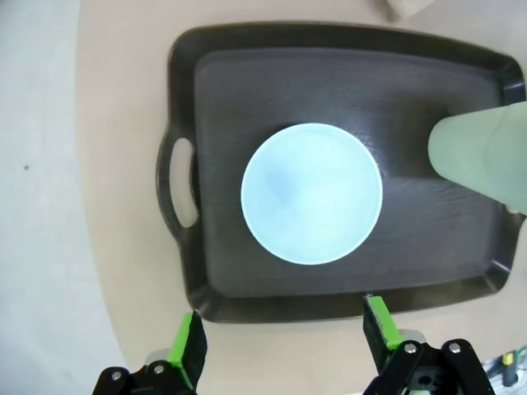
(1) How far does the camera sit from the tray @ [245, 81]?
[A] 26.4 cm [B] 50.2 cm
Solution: [A]
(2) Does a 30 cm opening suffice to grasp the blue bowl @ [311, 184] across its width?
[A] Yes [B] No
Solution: [A]
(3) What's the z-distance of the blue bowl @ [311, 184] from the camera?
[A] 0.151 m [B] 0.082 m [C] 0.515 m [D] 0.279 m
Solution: [D]
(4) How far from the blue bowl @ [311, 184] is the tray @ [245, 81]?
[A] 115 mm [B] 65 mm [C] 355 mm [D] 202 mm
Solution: [A]
